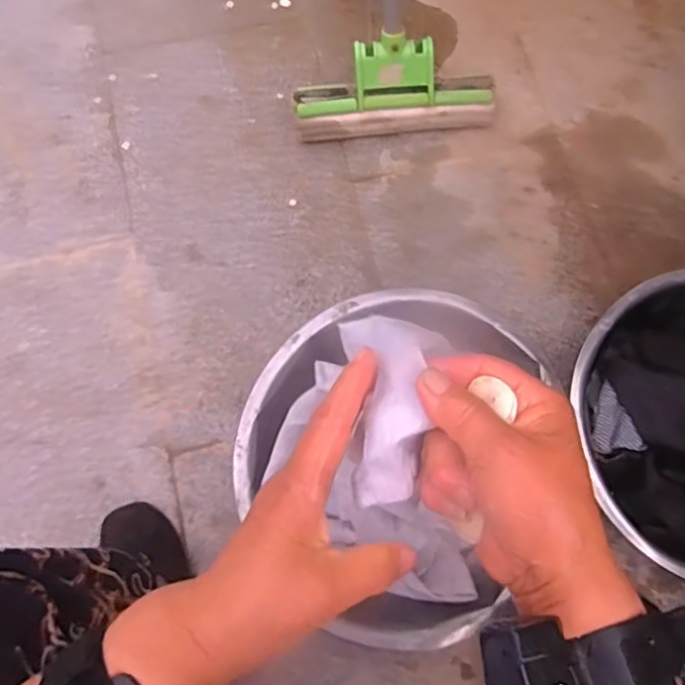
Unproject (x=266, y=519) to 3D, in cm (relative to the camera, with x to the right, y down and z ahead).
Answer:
(-3.3, 8.1, 28.9)

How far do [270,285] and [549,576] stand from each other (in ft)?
2.031

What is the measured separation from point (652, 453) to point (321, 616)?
47.3cm

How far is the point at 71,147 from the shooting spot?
0.911 m

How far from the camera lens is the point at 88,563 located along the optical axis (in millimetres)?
530

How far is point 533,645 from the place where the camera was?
0.233 m

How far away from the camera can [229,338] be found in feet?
2.657

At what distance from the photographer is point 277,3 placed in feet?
3.132

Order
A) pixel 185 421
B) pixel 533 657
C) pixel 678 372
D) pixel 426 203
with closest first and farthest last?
pixel 533 657
pixel 678 372
pixel 185 421
pixel 426 203

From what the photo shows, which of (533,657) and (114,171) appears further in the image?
(114,171)

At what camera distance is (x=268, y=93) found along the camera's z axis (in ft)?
2.966

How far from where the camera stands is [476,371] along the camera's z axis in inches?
12.00

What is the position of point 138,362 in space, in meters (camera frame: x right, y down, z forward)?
(-0.251, 0.025, 0.810)

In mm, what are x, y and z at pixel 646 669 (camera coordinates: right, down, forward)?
(127, 136, 247)

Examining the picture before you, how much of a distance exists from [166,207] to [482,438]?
696 mm

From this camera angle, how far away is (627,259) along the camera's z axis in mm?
798

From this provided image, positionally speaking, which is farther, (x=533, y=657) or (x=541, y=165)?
(x=541, y=165)

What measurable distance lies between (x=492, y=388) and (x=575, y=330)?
1.766 feet

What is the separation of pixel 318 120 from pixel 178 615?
69.3 centimetres

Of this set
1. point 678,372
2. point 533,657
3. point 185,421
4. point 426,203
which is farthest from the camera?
point 426,203

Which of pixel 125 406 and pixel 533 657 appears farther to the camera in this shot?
pixel 125 406

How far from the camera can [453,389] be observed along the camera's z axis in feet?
0.946

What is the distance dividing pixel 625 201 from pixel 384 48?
15.11 inches
